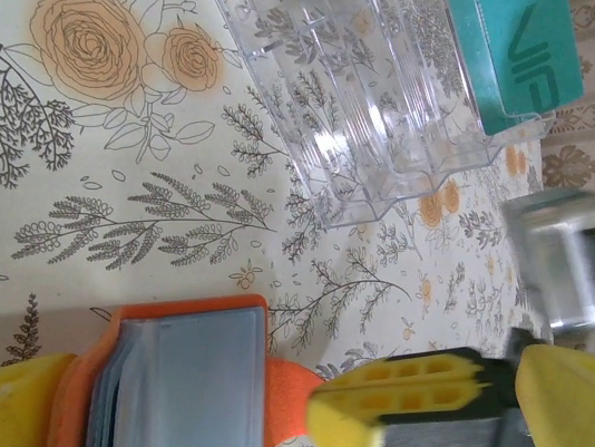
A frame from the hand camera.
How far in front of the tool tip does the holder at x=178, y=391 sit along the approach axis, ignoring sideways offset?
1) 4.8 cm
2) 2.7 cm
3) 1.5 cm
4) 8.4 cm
1

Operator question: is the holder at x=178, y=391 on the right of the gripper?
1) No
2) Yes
1

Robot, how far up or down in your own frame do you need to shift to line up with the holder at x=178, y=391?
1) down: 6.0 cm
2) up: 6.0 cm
1

